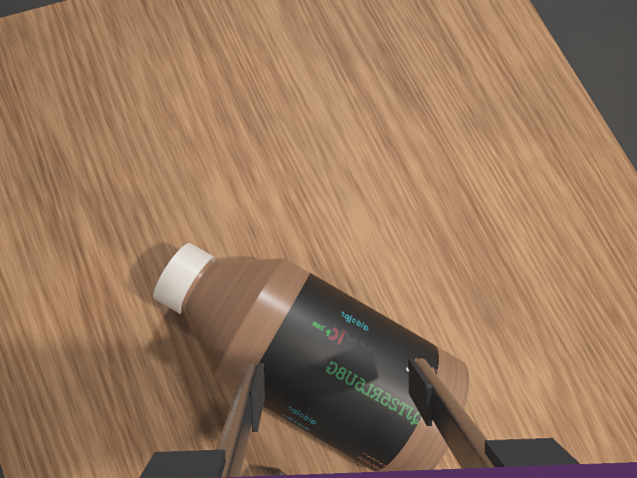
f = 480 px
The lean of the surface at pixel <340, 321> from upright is 62°.
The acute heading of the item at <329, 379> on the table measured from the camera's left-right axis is 29°.
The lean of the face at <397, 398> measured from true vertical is 87°.
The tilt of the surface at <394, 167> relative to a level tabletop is 0°.
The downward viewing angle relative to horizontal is 74°.
